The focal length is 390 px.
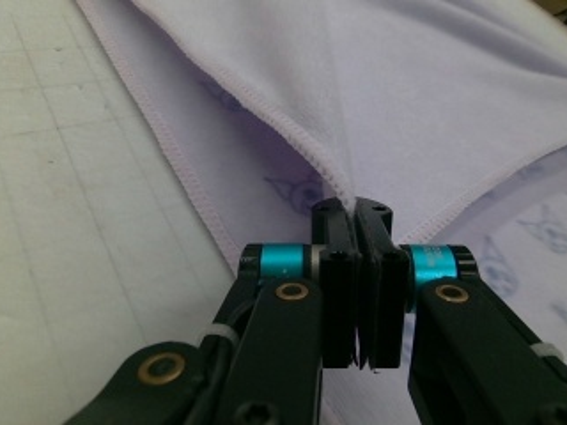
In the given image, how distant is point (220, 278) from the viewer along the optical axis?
0.411 ft

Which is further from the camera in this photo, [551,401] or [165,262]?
[165,262]

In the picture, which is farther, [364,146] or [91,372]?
[364,146]

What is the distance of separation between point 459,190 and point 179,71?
14.2cm

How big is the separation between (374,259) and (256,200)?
0.067m

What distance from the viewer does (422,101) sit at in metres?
0.215

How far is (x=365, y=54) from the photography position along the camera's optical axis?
0.761 feet

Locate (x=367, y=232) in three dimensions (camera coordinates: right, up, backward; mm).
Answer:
(20, -5, -88)

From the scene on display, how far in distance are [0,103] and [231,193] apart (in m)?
0.091

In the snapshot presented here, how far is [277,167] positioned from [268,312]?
0.099 m

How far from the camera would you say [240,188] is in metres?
0.140

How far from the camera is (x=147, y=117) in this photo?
0.158 metres

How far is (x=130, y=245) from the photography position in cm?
12.5

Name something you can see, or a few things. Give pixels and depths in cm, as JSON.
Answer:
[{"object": "cloth", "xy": [431, 98], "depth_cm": 21.9}]

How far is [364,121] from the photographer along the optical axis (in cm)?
19.3

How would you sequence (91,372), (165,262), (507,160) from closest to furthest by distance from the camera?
(91,372) → (165,262) → (507,160)

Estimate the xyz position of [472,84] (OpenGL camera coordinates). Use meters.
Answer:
(0.123, 0.084, -0.241)

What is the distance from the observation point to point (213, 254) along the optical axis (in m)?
0.130
